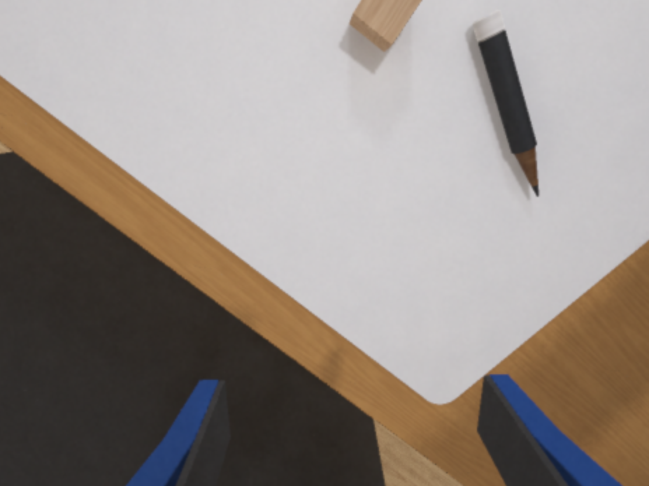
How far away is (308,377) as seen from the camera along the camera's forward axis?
0.741 metres

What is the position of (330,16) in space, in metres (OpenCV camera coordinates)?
(0.004, -0.137, 0.236)

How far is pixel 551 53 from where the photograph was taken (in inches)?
9.60

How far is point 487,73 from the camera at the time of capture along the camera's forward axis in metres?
0.241

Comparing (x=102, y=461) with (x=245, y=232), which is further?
(x=102, y=461)

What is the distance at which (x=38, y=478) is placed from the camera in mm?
320

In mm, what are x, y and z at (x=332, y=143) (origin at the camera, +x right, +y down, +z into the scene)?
(5, -67, 260)

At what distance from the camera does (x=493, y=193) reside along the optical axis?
0.894ft

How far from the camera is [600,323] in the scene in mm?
312

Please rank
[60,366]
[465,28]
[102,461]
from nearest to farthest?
1. [465,28]
2. [102,461]
3. [60,366]

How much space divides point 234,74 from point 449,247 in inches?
7.50

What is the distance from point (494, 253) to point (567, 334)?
0.342 ft

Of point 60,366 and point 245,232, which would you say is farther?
point 60,366

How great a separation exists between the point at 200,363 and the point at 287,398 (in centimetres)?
16.9

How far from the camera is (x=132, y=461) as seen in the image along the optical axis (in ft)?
1.263

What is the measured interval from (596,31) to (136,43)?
0.285 meters

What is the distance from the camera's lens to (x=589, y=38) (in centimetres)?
24.1
